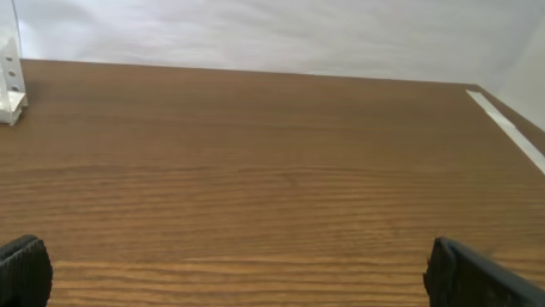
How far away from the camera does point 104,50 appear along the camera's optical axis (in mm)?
564

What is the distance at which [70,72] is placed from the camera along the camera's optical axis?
1.738ft

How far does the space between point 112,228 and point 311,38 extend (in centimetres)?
43.6

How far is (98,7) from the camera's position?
530 mm

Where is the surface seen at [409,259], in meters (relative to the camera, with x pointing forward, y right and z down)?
(0.347, 0.116, 0.090)

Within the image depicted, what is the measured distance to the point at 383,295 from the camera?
310mm

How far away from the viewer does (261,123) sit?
0.50 m

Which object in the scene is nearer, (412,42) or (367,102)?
(367,102)

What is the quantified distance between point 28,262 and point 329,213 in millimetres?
314

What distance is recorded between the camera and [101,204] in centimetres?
33.2

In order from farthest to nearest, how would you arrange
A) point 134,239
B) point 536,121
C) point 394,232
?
point 536,121 > point 394,232 > point 134,239

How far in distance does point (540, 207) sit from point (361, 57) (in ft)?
1.09

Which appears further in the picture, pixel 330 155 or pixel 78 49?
pixel 78 49

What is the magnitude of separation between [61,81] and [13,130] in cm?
12.8

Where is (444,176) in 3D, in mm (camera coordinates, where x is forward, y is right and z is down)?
(467, 195, 25)

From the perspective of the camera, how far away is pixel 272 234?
0.34 metres

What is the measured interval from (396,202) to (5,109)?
424 mm

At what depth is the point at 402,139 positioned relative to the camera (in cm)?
52.4

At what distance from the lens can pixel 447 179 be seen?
461 mm

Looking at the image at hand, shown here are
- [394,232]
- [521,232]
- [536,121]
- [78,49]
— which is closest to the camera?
[394,232]

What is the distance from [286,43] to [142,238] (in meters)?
0.41

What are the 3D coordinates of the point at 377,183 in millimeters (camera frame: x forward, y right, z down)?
(433, 111, 32)
